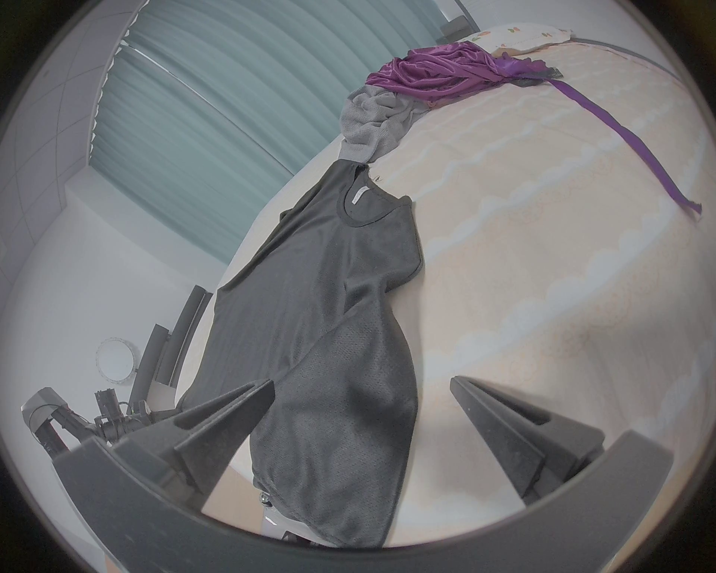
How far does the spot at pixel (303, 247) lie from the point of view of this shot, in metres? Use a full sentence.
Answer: In camera coordinates, the spot at pixel (303, 247) has a depth of 0.297 m.
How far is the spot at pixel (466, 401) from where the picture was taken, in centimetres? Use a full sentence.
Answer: The spot at pixel (466, 401) lies at roughly 6.8 cm from the camera.
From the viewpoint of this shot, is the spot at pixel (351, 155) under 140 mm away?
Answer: no
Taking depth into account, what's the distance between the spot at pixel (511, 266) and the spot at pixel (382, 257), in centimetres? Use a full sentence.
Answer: Measured in 3D, the distance from the spot at pixel (511, 266) to the spot at pixel (382, 257) is 9.6 cm.
